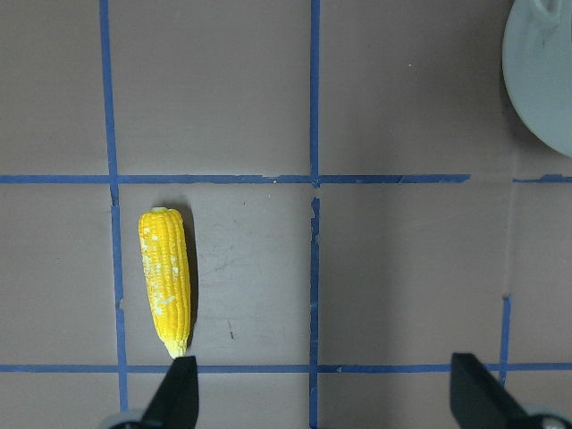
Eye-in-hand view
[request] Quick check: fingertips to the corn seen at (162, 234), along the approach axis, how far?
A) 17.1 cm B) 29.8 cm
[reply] B) 29.8 cm
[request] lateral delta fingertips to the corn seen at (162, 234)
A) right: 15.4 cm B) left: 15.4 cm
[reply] B) left: 15.4 cm
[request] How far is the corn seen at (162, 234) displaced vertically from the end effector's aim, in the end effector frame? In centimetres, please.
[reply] up: 0.3 cm
